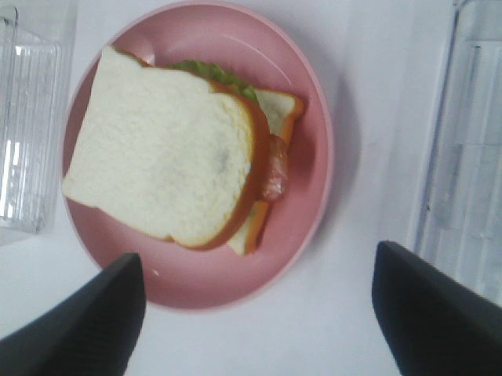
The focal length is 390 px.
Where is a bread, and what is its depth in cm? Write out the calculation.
Location: (168, 160)
Edge pixels: (144, 232), (195, 76)
Size in pixels = √((195 − 144)² + (232 − 76)²) = 164 px
Physical size ≈ 9.5 cm
Depth = focal length × physical size / size in pixels = 390 × 9.5 / 164 = 22.6 cm
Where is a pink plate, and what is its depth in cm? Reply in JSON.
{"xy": [225, 34], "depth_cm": 26.3}
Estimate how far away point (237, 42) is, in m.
0.261
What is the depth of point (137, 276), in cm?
11.4
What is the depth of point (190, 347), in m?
0.283
